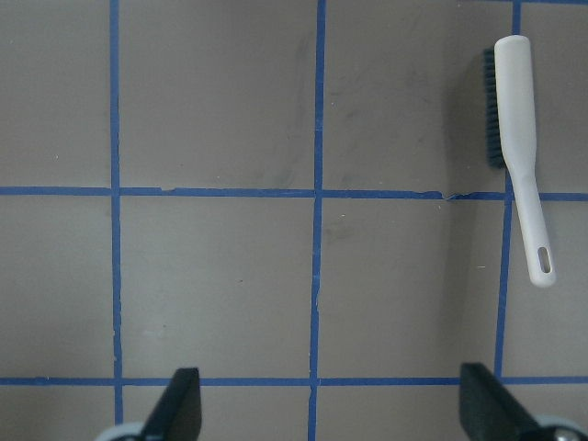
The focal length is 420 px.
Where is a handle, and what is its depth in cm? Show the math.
Pixel: (537, 250)
Edge pixels: (524, 175), (544, 286)
Size in the image = √((544 − 524)² + (286 − 175)²) = 113 px
True size ≈ 12.3 cm
Depth = focal length × true size / size in the image = 420 × 12.3 / 113 = 45.7 cm
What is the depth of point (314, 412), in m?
0.549
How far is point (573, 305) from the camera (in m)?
0.548
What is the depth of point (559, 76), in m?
0.521
